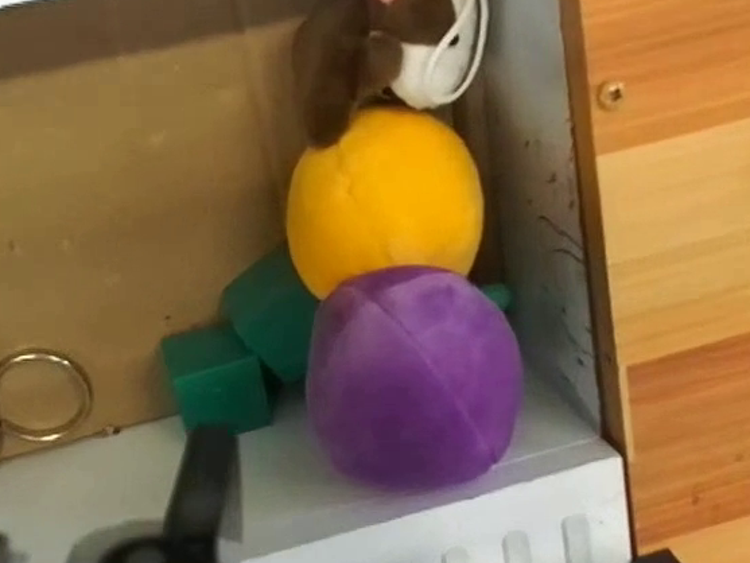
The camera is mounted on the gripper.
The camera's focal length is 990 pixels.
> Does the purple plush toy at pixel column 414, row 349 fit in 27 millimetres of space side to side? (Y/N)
N
